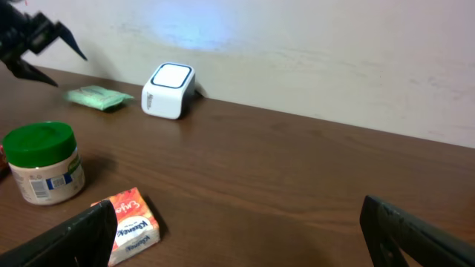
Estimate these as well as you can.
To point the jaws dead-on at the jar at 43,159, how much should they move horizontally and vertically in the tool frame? left by 20.5 centimeters, down by 6.1 centimeters
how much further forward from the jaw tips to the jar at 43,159 14.6 centimeters
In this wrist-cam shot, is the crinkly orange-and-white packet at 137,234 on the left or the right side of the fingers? left
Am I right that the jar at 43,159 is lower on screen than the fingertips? no
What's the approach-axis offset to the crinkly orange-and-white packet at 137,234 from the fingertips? 10.0 centimeters
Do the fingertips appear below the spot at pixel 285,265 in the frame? no
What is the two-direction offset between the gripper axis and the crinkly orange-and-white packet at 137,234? left by 9.7 centimeters, down by 11.9 centimeters
